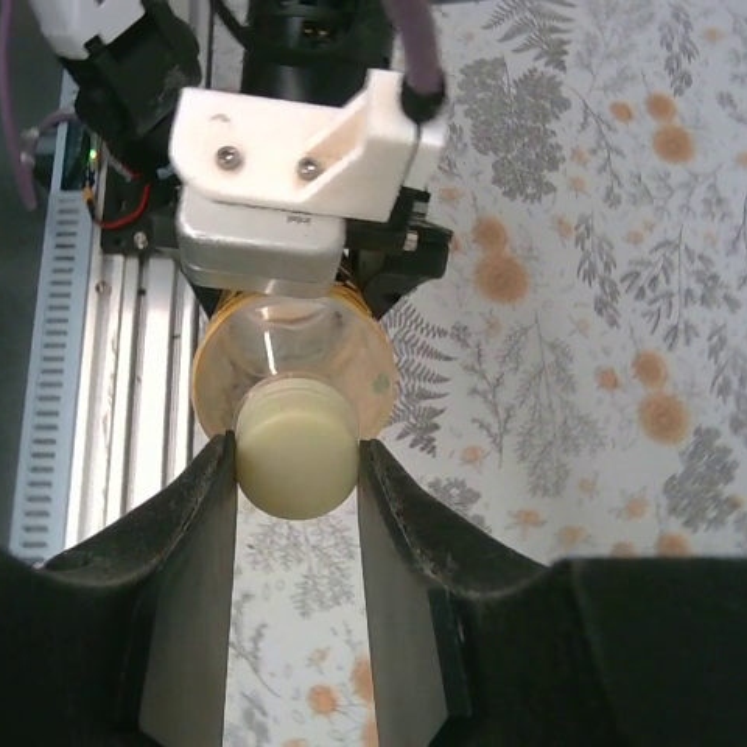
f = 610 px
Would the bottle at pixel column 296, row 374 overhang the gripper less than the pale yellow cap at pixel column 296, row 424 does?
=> no
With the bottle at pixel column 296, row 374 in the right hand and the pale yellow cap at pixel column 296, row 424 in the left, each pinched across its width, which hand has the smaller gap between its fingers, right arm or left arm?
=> left arm
